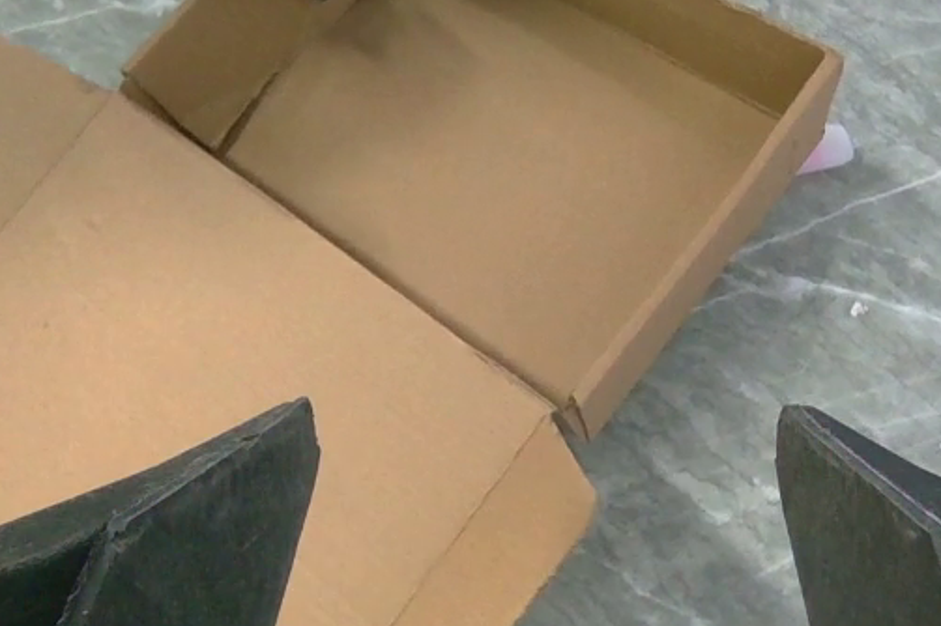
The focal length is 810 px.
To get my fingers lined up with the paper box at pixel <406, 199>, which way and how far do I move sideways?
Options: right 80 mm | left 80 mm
left 80 mm

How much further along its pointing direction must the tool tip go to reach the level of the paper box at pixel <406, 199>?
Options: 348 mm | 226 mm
226 mm

